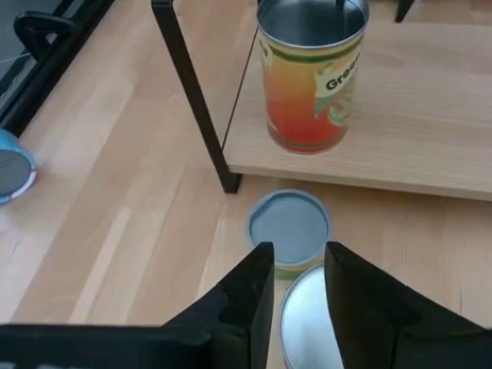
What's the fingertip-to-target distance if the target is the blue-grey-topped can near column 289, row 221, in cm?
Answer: 16.2
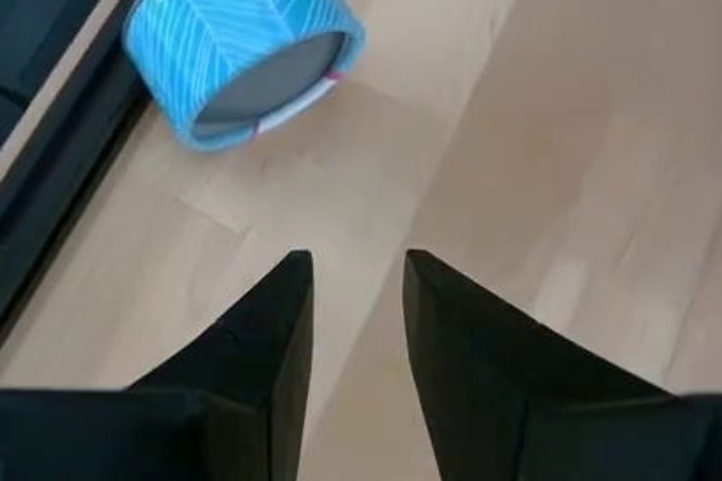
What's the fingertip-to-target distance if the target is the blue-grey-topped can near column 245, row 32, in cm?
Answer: 6.6
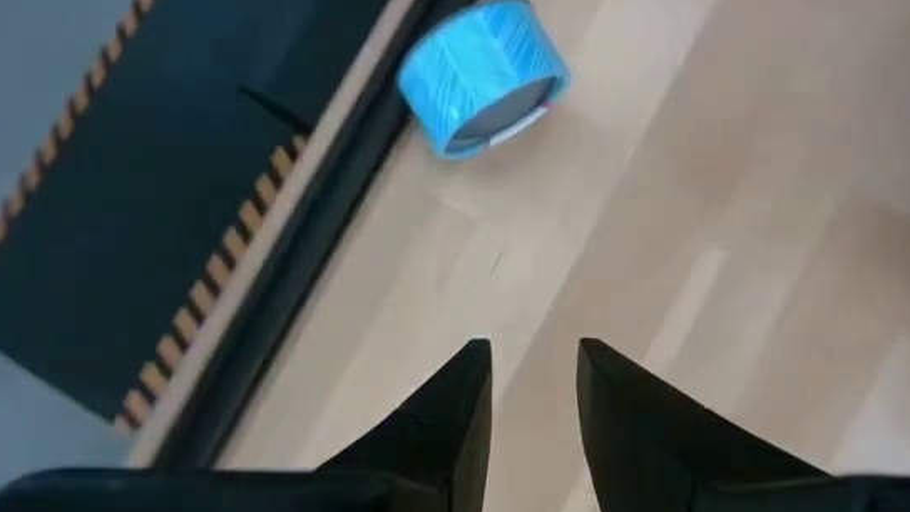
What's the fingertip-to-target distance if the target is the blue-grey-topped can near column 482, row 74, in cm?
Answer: 12.0
